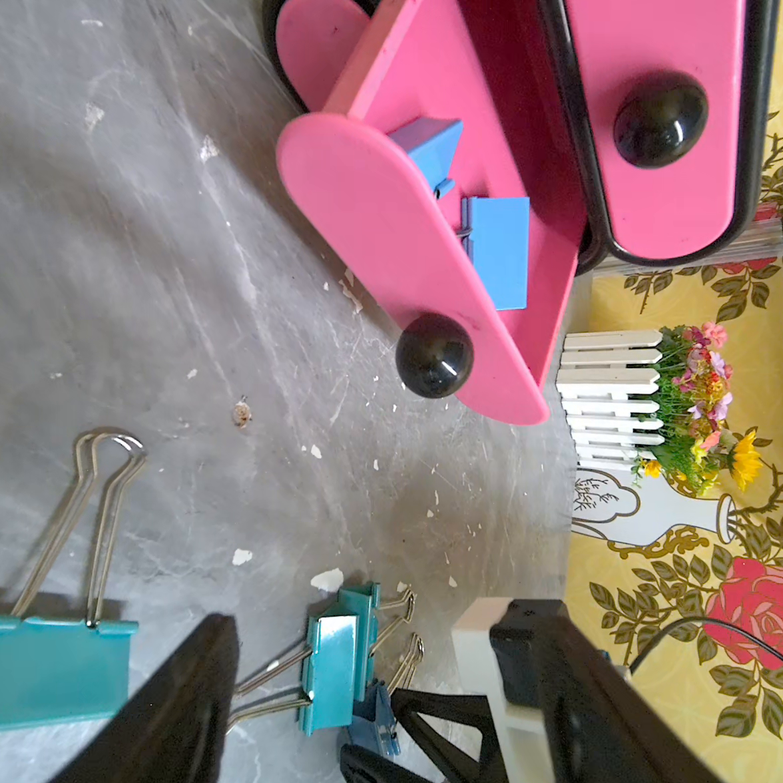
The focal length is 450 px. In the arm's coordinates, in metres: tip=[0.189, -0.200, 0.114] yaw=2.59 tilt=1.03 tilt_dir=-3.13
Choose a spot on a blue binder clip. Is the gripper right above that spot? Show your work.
Blue binder clip: pixel (18, 672)
Going straight down, the gripper lands at: (127, 542)
Gap right in the image: about -0.035 m
Gap up in the image: about -0.023 m
Image right, in the arm's axes = (cos(yaw), sin(yaw)) = (cos(2.59), sin(2.59)) = (-0.852, 0.524)
Image up, in the arm's axes = (-sin(yaw), cos(yaw)) = (-0.524, -0.852)
Move = gap right * image right + gap up * image up = -0.035 * (-0.852, 0.524) + (-0.023) * (-0.524, -0.852) = (0.042, 0.001) m
New position = tip + move = (0.189, -0.200) + (0.042, 0.001) = (0.231, -0.199) m
Distance to move = sqrt(0.042^2 + 0.001^2) = 0.042 m
Lined up (within 0.02 m)? 0.042 >= 0.02, so no
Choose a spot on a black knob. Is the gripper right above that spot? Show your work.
Black knob: pixel (662, 118)
Going straight down, the gripper lands at: (127, 542)
Gap right in the image: about 0.114 m
Gap up in the image: about 0.142 m
Image right, in the arm's axes = (cos(yaw), sin(yaw)) = (cos(2.59), sin(2.59)) = (-0.852, 0.524)
Image up, in the arm's axes = (-sin(yaw), cos(yaw)) = (-0.524, -0.852)
Move = gap right * image right + gap up * image up = 0.114 * (-0.852, 0.524) + 0.142 * (-0.524, -0.852) = (-0.172, -0.061) m
New position = tip + move = (0.189, -0.200) + (-0.172, -0.061) = (0.017, -0.261) m
Distance to move = sqrt((-0.172)^2 + (-0.061)^2) = 0.182 m
Lined up (within 0.02 m)? 0.182 >= 0.02, so no
